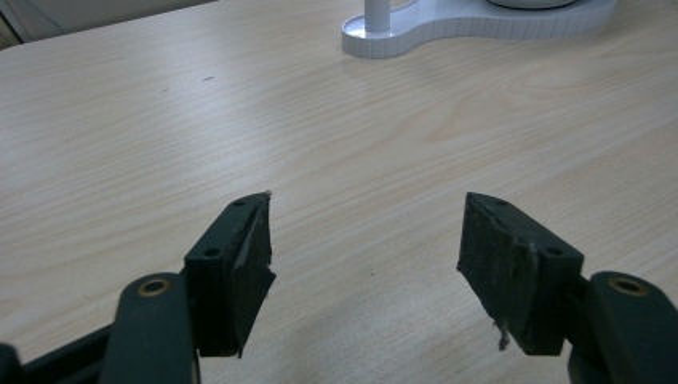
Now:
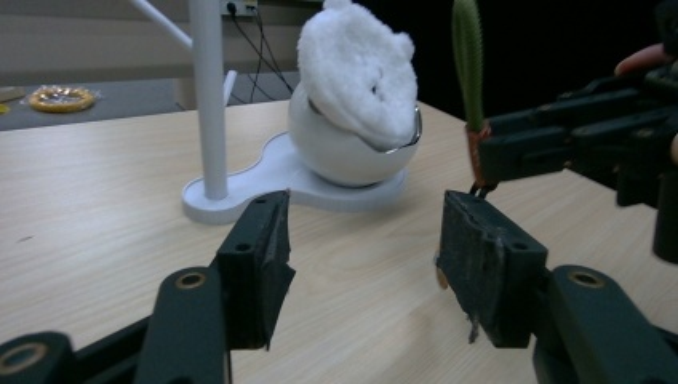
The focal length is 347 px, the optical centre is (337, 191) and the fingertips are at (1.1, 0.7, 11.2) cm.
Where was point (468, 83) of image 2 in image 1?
out of view
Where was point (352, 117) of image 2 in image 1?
out of view
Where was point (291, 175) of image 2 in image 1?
[462, 6]
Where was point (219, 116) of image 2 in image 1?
out of view
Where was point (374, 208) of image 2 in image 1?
[576, 32]
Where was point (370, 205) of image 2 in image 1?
[569, 29]
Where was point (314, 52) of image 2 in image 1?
out of view
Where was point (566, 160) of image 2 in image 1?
out of view
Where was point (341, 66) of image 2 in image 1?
out of view
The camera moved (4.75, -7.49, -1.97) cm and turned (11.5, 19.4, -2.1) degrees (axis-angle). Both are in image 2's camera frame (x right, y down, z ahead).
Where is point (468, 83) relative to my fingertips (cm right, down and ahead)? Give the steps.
Same point in image 1: out of view, so can't triangulate
Depth ≈ 16.2 cm
Right of the camera = (x - centre x) · depth / focal length = (468 - 337) · 16.2 / 347 = 6.1 cm
Down from the camera = (y - centre y) · depth / focal length = (83 - 191) · 16.2 / 347 = -5.0 cm
Offset = (right, down, depth) - fingertips = (6.1, -5.0, 16.2) - (1.1, 0.7, 11.2) = (5.0, -5.7, 5.0) cm
If I closed now, would that point be between the fingertips? no
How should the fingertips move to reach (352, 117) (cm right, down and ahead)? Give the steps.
Same point in image 1: out of view, so can't triangulate
Depth ≈ 27.7 cm
Right of the camera = (x - centre x) · depth / focal length = (352 - 337) · 27.7 / 347 = 1.2 cm
Down from the camera = (y - centre y) · depth / focal length = (117 - 191) · 27.7 / 347 = -5.9 cm
Offset = (right, down, depth) - fingertips = (1.2, -5.9, 27.7) - (1.1, 0.7, 11.2) = (0.1, -6.6, 16.5) cm
If I closed now, would that point be between the fingertips? no
